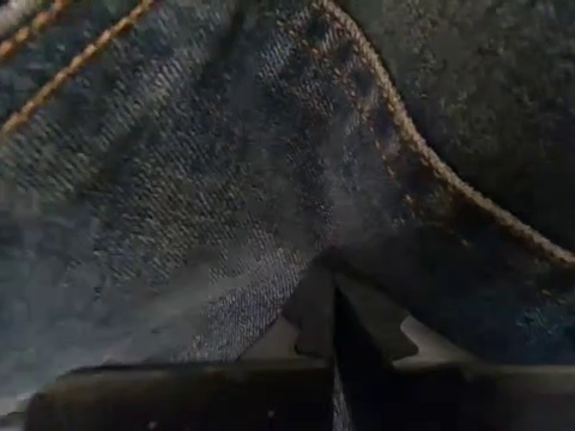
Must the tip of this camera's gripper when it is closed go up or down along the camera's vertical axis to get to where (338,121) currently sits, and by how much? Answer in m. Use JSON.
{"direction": "up", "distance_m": 0.041}

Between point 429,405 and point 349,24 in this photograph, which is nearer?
point 429,405

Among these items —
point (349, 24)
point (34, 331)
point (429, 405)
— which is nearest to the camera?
point (429, 405)

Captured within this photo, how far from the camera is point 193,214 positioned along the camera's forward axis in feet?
0.33

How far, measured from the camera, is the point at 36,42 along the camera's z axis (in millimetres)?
83

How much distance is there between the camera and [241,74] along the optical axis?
0.292 feet

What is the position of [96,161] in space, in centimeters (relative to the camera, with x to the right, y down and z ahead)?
(-4.6, -1.3, 9.4)

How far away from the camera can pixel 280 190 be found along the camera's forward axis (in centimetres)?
9.9

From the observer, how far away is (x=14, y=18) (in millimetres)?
82

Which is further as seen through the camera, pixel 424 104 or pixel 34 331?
pixel 34 331

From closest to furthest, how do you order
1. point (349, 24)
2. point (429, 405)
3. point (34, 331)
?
1. point (429, 405)
2. point (349, 24)
3. point (34, 331)

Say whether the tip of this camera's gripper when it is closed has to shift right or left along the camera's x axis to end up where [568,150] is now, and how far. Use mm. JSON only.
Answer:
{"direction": "right", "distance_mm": 45}

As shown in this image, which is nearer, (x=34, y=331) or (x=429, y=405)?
(x=429, y=405)

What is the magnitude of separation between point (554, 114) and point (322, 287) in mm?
60

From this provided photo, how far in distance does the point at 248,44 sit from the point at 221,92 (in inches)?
0.48

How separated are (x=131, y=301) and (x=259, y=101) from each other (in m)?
0.07

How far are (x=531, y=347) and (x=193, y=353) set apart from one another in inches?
3.56

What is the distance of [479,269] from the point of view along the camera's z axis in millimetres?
91

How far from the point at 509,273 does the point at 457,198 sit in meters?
0.02

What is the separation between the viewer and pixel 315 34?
8.6 cm

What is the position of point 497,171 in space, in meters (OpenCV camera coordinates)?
(0.047, -0.010, 0.085)

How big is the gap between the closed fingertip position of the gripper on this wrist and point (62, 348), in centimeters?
8.2

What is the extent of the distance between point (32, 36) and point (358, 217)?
0.271ft

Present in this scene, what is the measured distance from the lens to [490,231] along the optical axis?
0.288 ft

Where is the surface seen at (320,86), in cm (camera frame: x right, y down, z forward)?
(0.8, -3.0, 9.0)

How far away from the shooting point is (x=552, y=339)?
8.9 cm

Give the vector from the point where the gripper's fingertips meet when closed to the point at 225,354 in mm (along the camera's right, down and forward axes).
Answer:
(-32, 23, 7)
